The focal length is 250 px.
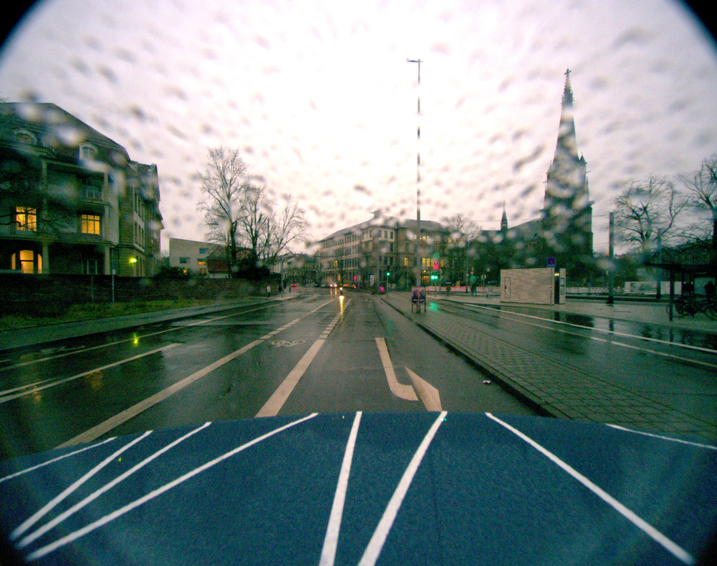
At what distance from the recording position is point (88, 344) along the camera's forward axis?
27.0 feet

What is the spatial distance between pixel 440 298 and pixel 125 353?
2734 centimetres

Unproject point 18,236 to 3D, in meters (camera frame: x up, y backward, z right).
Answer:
(4.73, -24.48, -33.21)

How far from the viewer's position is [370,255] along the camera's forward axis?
79535 mm

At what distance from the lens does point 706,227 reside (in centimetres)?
3574

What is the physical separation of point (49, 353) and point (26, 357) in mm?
520

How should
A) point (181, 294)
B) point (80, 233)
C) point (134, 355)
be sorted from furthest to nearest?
point (80, 233) → point (181, 294) → point (134, 355)

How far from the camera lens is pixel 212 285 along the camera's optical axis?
27.8 m

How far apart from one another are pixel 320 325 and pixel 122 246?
113 ft

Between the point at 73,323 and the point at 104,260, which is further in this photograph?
the point at 104,260

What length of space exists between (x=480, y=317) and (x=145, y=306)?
19908 mm

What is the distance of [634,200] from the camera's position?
43.7 m

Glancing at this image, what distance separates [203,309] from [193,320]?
3.89m

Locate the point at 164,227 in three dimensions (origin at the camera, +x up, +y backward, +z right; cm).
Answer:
(1443, -6244, -4856)

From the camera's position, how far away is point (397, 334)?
8395 mm

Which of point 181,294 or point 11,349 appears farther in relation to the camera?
point 181,294

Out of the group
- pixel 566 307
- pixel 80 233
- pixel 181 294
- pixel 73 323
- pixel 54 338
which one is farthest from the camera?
pixel 80 233

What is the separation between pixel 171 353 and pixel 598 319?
1704cm

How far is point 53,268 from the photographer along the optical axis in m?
27.8

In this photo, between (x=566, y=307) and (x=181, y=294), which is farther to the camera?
(x=181, y=294)

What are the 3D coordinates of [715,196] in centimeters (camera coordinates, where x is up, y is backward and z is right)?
(1273, -3583, 5064)

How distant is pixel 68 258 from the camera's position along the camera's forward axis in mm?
28375

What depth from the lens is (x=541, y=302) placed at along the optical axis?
18.9 m
